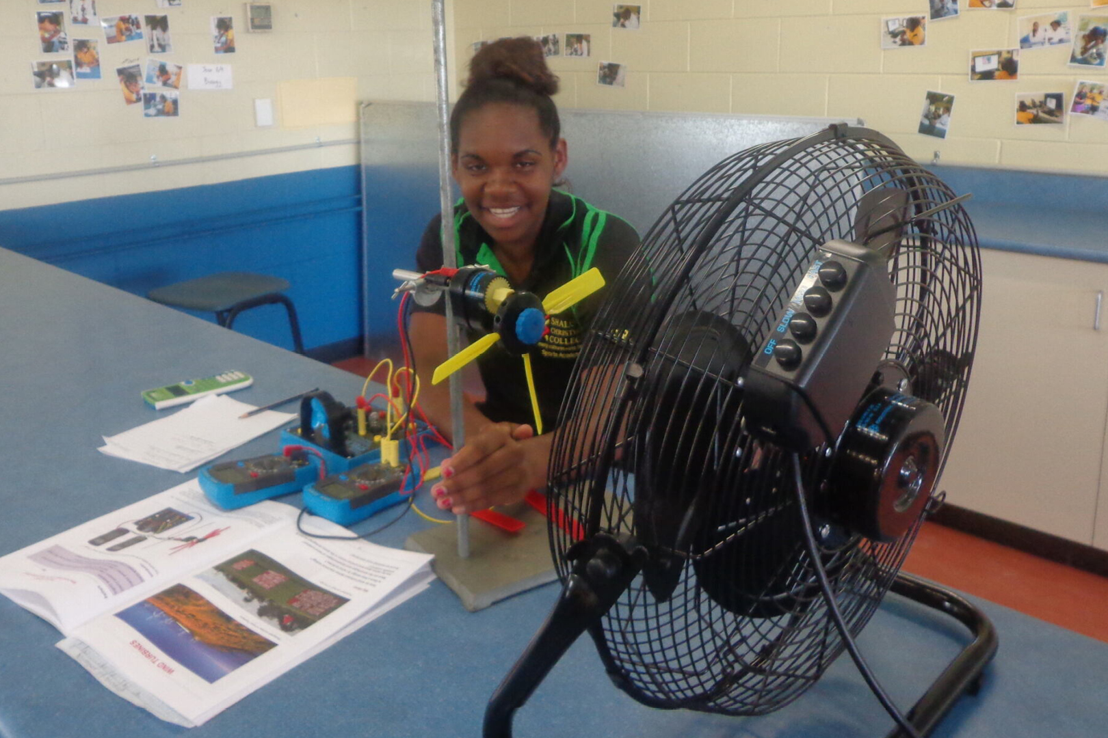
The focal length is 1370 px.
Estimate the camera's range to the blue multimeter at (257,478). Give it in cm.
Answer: 159.8 cm
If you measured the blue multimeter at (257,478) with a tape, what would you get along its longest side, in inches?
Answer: 5.5 in
